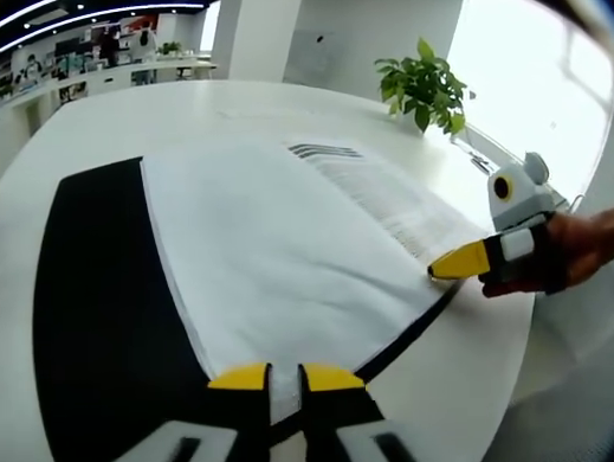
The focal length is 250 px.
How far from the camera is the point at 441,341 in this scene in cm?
15.8

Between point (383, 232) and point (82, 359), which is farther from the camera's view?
point (383, 232)

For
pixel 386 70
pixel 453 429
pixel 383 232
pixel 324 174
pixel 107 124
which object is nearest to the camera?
pixel 453 429

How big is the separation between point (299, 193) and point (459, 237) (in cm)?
19.8

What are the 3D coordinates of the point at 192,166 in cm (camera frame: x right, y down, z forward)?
(-12.6, -7.4, 25.1)

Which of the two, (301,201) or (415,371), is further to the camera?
(301,201)

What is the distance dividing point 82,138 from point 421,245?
0.531 meters

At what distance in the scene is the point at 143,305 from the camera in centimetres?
12.2

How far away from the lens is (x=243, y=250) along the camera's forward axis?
0.174 metres

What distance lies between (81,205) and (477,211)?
1.950 ft

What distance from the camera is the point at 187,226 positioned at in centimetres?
17.9

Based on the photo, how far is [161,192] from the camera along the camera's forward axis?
0.673ft

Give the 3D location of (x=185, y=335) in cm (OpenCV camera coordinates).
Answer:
(-6.6, 5.7, 11.7)

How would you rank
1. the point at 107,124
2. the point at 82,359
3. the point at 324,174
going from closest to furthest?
the point at 82,359 → the point at 324,174 → the point at 107,124

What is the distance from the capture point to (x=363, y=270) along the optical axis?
0.603 ft

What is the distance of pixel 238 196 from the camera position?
0.731ft

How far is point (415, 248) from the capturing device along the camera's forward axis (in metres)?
0.223

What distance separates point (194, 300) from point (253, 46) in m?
2.978

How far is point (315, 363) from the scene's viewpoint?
0.123 metres

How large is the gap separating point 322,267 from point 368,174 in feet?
0.637

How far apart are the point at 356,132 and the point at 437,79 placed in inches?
20.63

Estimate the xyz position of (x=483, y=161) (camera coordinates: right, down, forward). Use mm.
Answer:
(972, -394, 1081)

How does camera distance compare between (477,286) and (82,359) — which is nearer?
(82,359)
